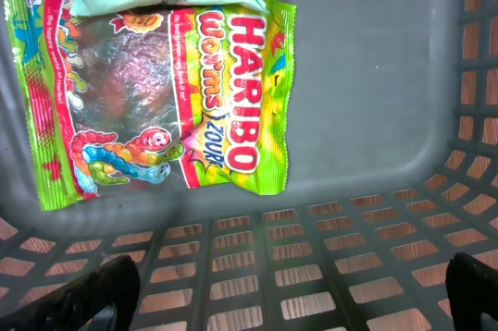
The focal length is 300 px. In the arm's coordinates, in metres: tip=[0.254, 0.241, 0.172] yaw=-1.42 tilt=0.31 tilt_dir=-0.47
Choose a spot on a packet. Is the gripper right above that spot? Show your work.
Packet: at (156, 89)
Where the gripper would land: (260, 173)
Error right in the picture ≈ -0.066 m
Error up in the picture ≈ 0.061 m
Picture right, in the arm's axes = (cos(yaw), sin(yaw)) = (cos(-1.42), sin(-1.42)) = (0.150, -0.989)
Picture up, in the arm's axes = (-sin(yaw), cos(yaw)) = (0.989, 0.150)
Move = error right × picture right + error up × picture up = -0.066 × (0.150, -0.989) + 0.061 × (0.989, 0.150) = (0.050, 0.074) m
Target = tip + move = (0.254, 0.241) + (0.050, 0.074) = (0.304, 0.315) m
Distance to move = √(0.050² + 0.074²) = 0.089 m
Lined up (within 0.02 m)? 0.089 ≥ 0.02, so no
